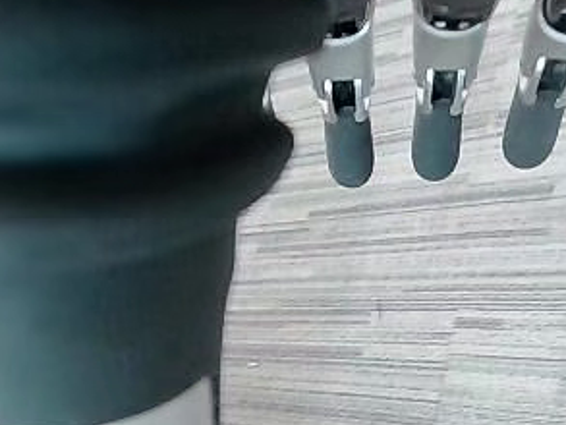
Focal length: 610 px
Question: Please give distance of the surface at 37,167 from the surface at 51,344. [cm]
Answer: 1.7 cm

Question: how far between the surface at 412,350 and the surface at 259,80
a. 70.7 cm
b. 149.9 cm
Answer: a

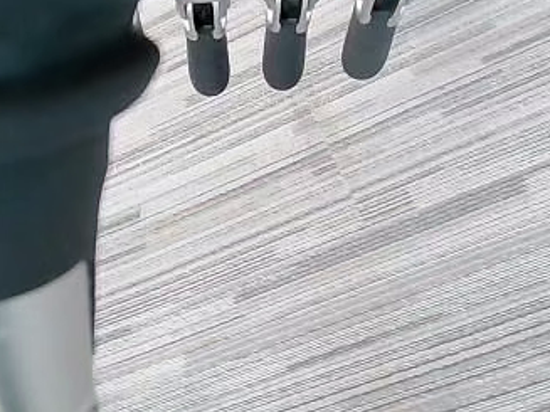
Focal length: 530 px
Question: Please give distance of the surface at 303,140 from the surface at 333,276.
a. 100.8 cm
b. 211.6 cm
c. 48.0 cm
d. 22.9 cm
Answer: d

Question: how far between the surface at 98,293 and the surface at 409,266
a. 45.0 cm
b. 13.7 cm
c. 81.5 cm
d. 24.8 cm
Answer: a

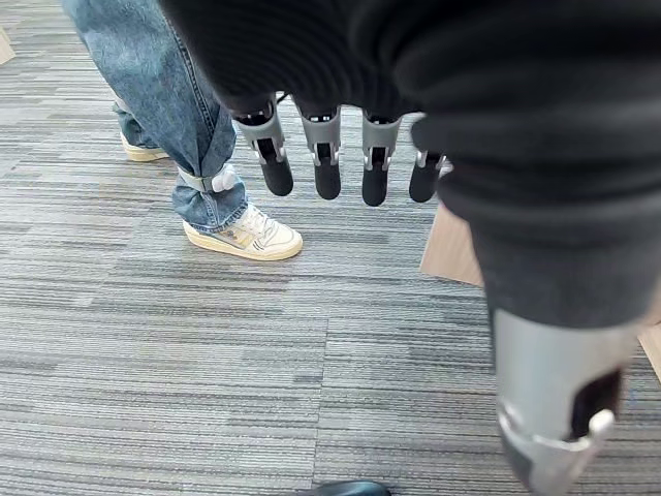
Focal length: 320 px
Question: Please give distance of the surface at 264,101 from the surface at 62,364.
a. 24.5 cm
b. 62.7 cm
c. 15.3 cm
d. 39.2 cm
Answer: b

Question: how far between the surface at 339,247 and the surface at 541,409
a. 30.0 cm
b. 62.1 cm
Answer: b

